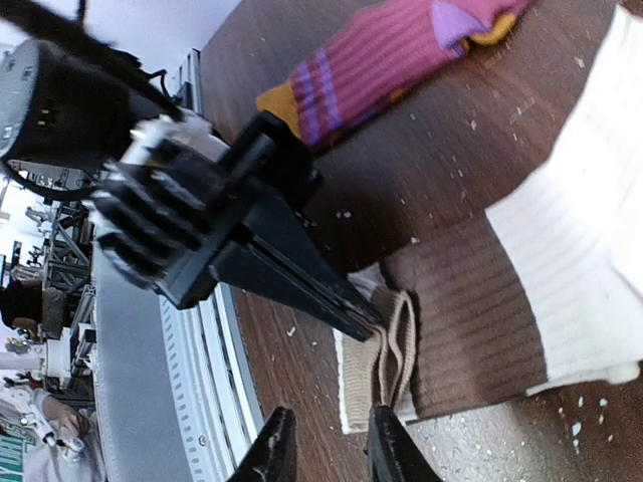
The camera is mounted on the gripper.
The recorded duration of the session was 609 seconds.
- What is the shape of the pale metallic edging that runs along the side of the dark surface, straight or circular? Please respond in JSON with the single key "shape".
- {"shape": "straight"}
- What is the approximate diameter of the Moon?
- About 3,474 kilometres
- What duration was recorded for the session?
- The recorded duration of the session was 609 seconds.
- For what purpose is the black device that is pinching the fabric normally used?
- Grasping and holding objects
- What advance is still needed to bring the fingertips level with the spot located at [387, 356]? Answer in cm.
- The spot located at [387, 356]: 5.5cm.
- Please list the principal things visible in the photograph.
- The photograph shows a black robotic gripper, striped fabric items, a dark speckled surface with a pale metallic edge, and a cluttered background.
